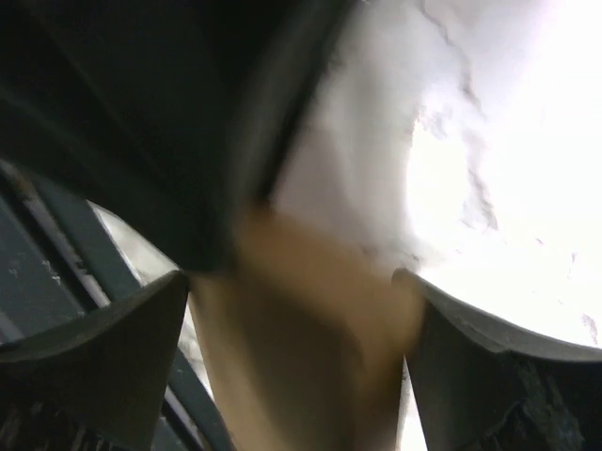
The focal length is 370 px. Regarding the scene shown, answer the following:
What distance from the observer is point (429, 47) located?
125mm

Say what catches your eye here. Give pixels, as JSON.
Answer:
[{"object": "cardboard", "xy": [301, 338]}]

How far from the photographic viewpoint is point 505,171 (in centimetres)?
14.3

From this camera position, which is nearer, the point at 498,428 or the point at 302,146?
the point at 498,428

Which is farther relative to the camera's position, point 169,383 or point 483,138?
point 169,383

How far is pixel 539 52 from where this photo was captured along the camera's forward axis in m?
0.124

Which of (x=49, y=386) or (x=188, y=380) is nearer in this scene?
(x=49, y=386)

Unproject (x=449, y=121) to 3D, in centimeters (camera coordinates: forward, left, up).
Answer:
(13.5, -5.4, 3.9)

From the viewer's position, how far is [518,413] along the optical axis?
6.2 centimetres

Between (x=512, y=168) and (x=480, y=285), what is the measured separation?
5.5 cm

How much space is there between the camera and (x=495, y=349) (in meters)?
0.069

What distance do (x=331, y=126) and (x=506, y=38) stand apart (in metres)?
0.065

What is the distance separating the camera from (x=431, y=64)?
0.127m

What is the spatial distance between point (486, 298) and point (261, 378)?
0.352 ft

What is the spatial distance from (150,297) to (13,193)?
103 mm

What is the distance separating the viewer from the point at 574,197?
5.75 inches

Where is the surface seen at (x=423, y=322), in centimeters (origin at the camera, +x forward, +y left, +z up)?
(11.0, -3.6, -2.8)

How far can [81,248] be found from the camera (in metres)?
0.172
